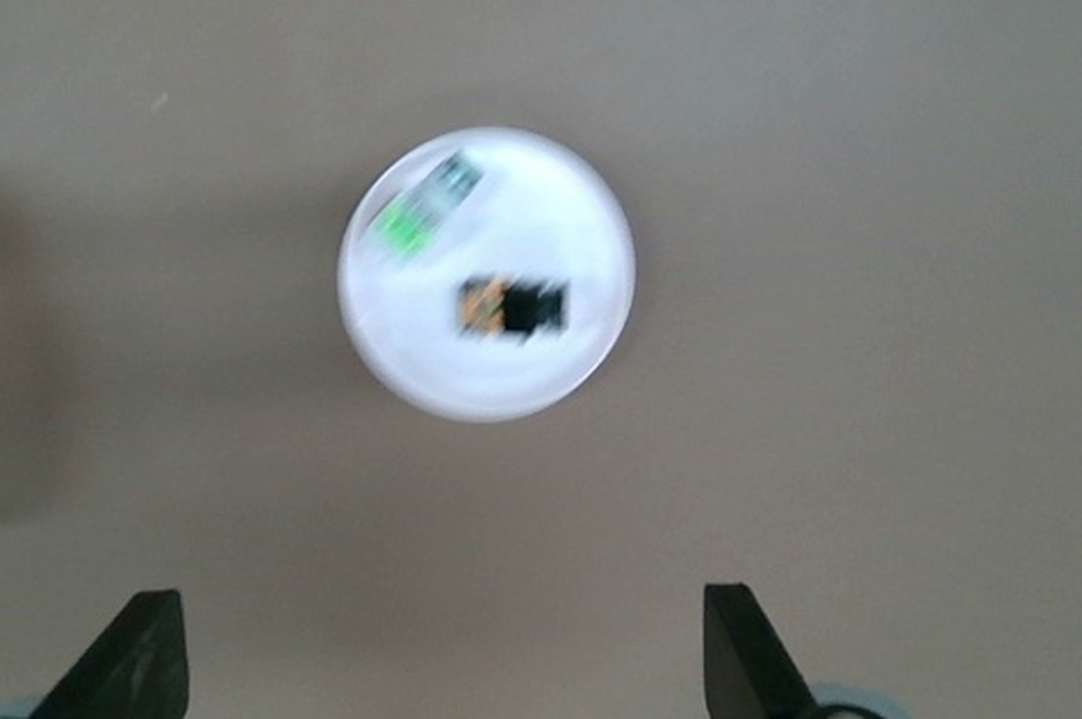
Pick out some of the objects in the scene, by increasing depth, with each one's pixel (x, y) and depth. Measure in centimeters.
green clear battery: [408, 226], 54.7 cm
white round plate: [538, 210], 56.7 cm
black battery: [488, 306], 57.5 cm

